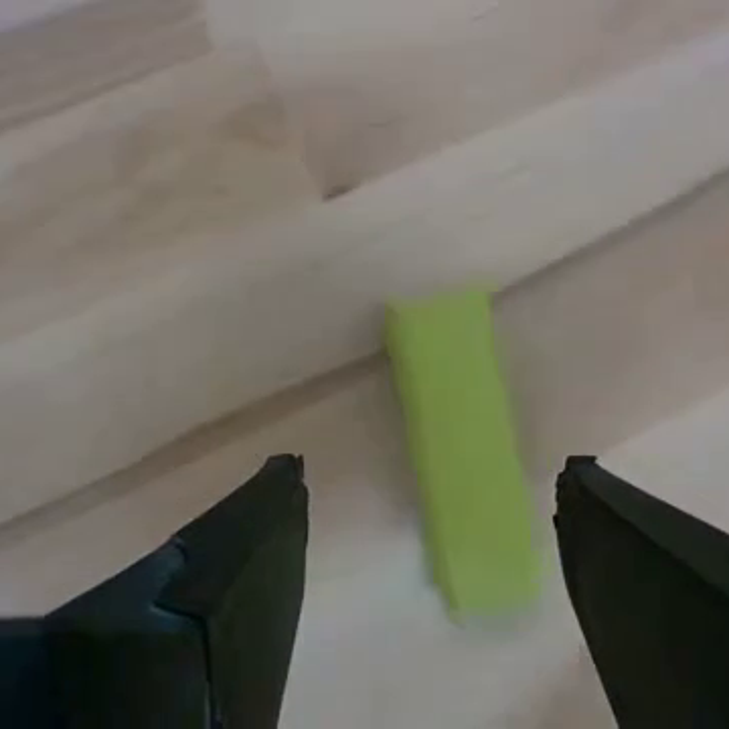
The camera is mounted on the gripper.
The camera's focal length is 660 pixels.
Input: wondering how long the yellow-green block @ (482, 543) is
Give it in centimetres.
Output: around 8cm
Input: What's the range from the camera to the yellow-green block @ (482, 543)? Give it in centimetres.
Output: around 15cm
Input: With the gripper opened to 1cm, will the yellow-green block @ (482, 543) fit between the fingers? Return a boolean.
Output: false
